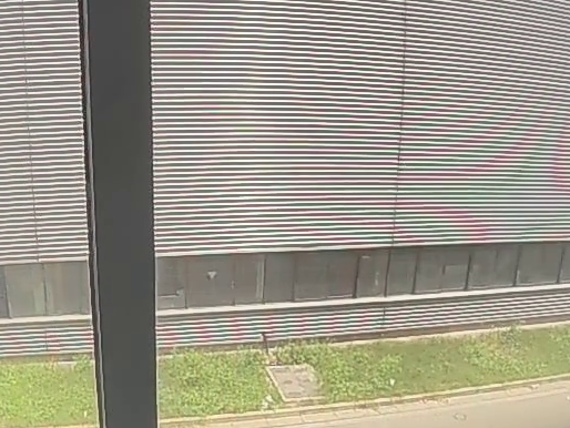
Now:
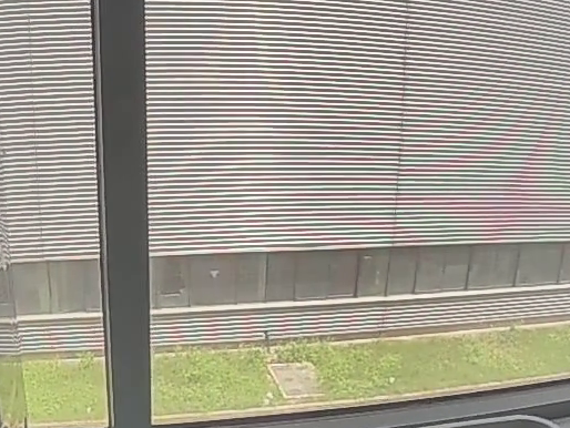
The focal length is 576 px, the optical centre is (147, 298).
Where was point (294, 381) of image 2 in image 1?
out of view
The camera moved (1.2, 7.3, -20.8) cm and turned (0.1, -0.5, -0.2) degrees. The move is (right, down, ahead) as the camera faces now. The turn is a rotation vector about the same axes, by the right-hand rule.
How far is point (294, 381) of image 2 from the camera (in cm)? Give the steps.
Match in image 1: out of view, so can't triangulate
Depth ≈ 115.4 cm
